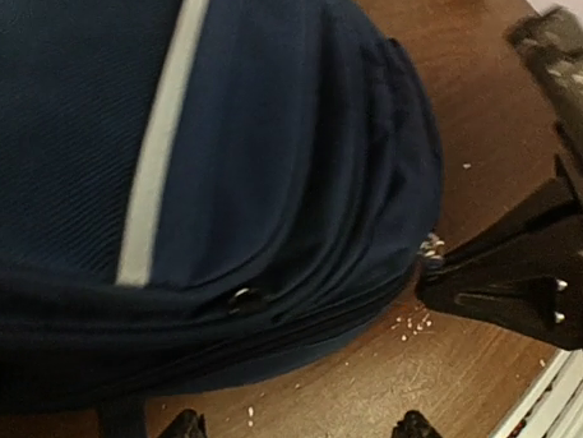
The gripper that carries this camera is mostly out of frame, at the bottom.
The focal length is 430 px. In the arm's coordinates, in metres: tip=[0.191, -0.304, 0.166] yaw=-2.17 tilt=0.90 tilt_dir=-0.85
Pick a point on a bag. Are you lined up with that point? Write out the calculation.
Bag: at (158, 175)
Where the gripper would land if lowered vertically: (272, 427)
Offset right in the picture ≈ -0.041 m
Offset up in the picture ≈ 0.075 m
Picture right, in the arm's axes = (cos(yaw), sin(yaw)) = (cos(-2.17), sin(-2.17)) = (-0.564, -0.826)
Picture up, in the arm's axes = (-sin(yaw), cos(yaw)) = (0.826, -0.564)
Move = offset right × picture right + offset up × picture up = -0.041 × (-0.564, -0.826) + 0.075 × (0.826, -0.564) = (0.085, -0.008) m
Goal = tip + move = (0.191, -0.304) + (0.085, -0.008) = (0.276, -0.312) m
Length of the move = √(0.085² + (-0.008)²) = 0.085 m
Lined up (within 0.02 m)? 0.085 ≥ 0.02, so no
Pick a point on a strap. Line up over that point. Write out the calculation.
Strap: at (121, 418)
Where the gripper would land if lowered vertically: (272, 427)
Offset right in the picture ≈ -0.055 m
Offset up in the picture ≈ -0.008 m (measured parallel to the ground, though from here the point appears above the landing spot)
Picture right, in the arm's axes = (cos(yaw), sin(yaw)) = (cos(-2.17), sin(-2.17)) = (-0.564, -0.826)
Picture up, in the arm's axes = (-sin(yaw), cos(yaw)) = (0.826, -0.564)
Move = offset right × picture right + offset up × picture up = -0.055 × (-0.564, -0.826) + (-0.008) × (0.826, -0.564) = (0.024, 0.050) m
Goal = tip + move = (0.191, -0.304) + (0.024, 0.050) = (0.215, -0.254) m
Length of the move = √(0.024² + 0.050²) = 0.055 m
Lined up before moving (within 0.02 m)? 0.055 ≥ 0.02, so no
